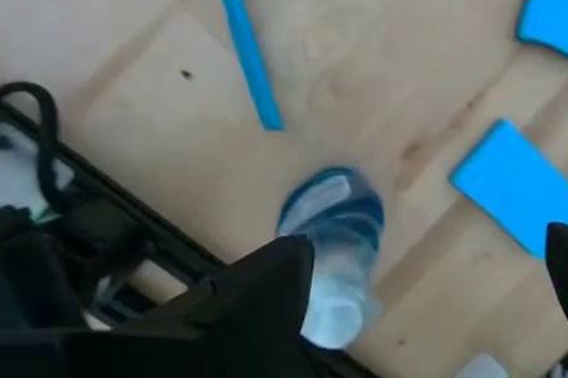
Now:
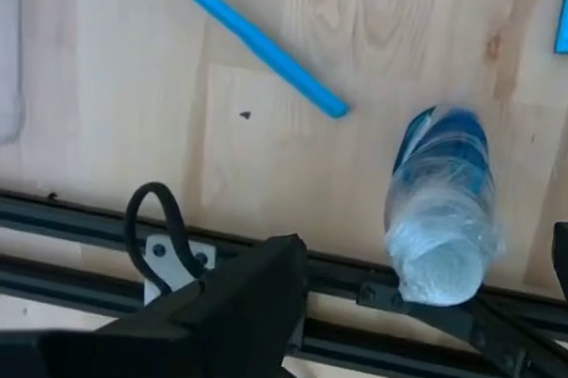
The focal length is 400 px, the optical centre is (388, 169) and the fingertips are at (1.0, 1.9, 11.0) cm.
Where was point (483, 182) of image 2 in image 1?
[372, 261]
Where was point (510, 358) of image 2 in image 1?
out of view
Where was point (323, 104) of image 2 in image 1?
[263, 111]
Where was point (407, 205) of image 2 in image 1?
[325, 261]
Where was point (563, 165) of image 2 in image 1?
[411, 259]
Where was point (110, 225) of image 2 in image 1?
out of view
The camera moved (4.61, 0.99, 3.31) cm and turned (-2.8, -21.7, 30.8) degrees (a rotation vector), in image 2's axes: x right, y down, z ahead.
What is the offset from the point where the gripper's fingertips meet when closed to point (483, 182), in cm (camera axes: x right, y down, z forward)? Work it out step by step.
Same point in image 1: (372, 261)
Lens distortion: small
Without the rotation = (372, 261) rotated by (2.8, 21.7, -30.8) degrees = (570, 201)
Disparity in x = 570 − 483 = 87 px
Pixels from centre = 570 − 388 = 182 px
Depth = (focal length × move right − pixels from centre × move ahead) ÷ disparity = (400 × 4.61 − 182 × 3.31) ÷ 87 = (1844 − 602.42) ÷ 87 = 1241.58 ÷ 87 = 14.3 cm
Right of the camera = (x − centre x) × depth ÷ focal length = (483 − 388) × 14.3 ÷ 400 = 3.4 cm
Down from the camera = (y − centre y) × depth ÷ focal length = (182 − 169) × 14.3 ÷ 400 = 0.5 cm
From the fingertips = (right, down, depth) − fingertips = (3.4, 0.5, 14.3) − (1.0, 1.9, 11.0) = (2.4, -1.4, 3.3) cm
Would the fingertips close on that exact spot? no
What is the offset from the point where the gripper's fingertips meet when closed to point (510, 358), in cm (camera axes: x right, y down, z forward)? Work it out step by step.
Same point in image 1: out of view, so can't triangulate
Depth by eye ≈ 21.8 cm
Right of the camera = (x − centre x) × depth ÷ focal length = (510 − 388) × 21.8 ÷ 400 = 6.6 cm
Down from the camera = (y − centre y) × depth ÷ focal length = (358 − 169) × 21.8 ÷ 400 = 10.3 cm
From the fingertips = (right, down, depth) − fingertips = (6.6, 10.3, 21.8) − (1.0, 1.9, 11.0) = (5.6, 8.4, 10.8) cm
Would the fingertips close on that exact spot? no
